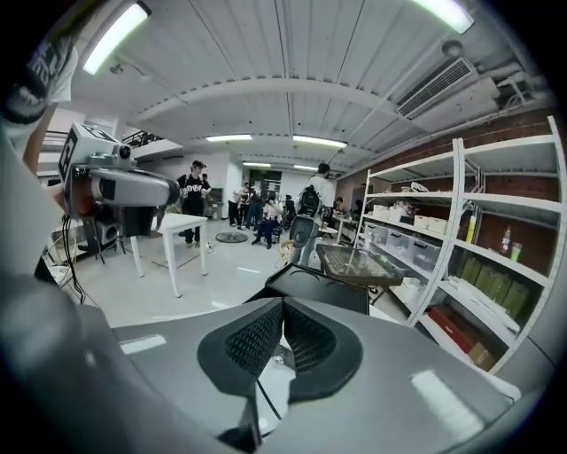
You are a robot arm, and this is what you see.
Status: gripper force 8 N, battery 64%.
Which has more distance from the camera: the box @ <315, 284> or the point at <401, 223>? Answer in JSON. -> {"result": "point at <401, 223>"}
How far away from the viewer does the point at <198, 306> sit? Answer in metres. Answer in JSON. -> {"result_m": 1.06}
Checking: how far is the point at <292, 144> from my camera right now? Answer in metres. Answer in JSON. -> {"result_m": 3.71}
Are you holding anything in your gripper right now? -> No, nothing appears to be held between the gripper's fingers.
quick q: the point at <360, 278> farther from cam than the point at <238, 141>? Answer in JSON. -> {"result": false}
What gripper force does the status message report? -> The reported gripper force is 8 N.
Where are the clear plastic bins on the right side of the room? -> On the white shelves
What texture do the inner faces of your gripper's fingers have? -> A bumpy, grid-like texture
